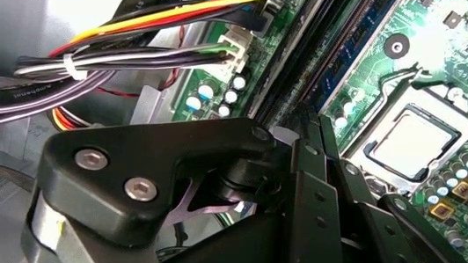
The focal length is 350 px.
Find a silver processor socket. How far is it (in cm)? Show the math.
Position in the image: (417, 127)
Endpoints: (380, 179), (444, 85)
Apparent size = sqrt((444 - 380)**2 + (179 - 85)**2) = 114 px
Actual size ~ 6.1 cm
Depth = focal length * actual size / apparent size = 350 * 6.1 / 114 = 18.7 cm
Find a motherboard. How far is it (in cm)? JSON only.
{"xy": [433, 68], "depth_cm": 16.8}
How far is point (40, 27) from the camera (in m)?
0.192
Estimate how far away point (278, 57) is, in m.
0.163
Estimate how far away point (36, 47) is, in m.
0.198
